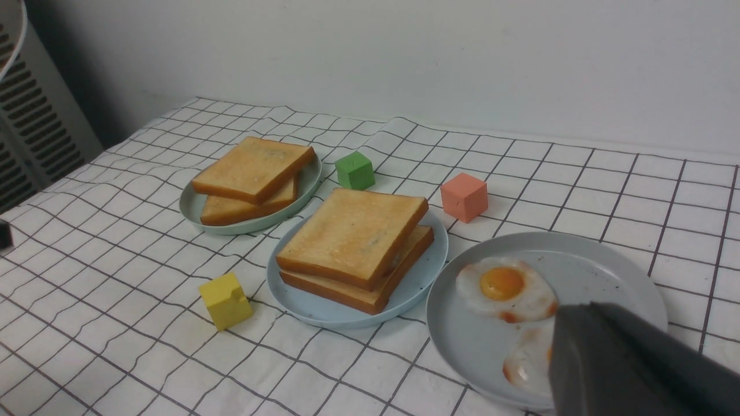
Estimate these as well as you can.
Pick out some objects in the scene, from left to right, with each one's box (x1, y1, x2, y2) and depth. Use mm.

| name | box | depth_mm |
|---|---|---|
| gray plate | [179, 157, 323, 235] | 690 |
| toasted bread slice | [191, 137, 314, 205] | 675 |
| yellow cube | [199, 273, 253, 331] | 496 |
| toasted bread slice | [201, 176, 298, 226] | 646 |
| light blue plate | [267, 211, 448, 329] | 506 |
| toasted bread slice | [276, 188, 428, 291] | 515 |
| toasted bread slice | [280, 226, 434, 315] | 474 |
| green cube | [335, 151, 375, 190] | 638 |
| gray plate | [427, 232, 667, 412] | 478 |
| pink cube | [441, 173, 489, 223] | 548 |
| fried egg | [456, 257, 558, 323] | 467 |
| fried egg | [502, 320, 554, 397] | 403 |

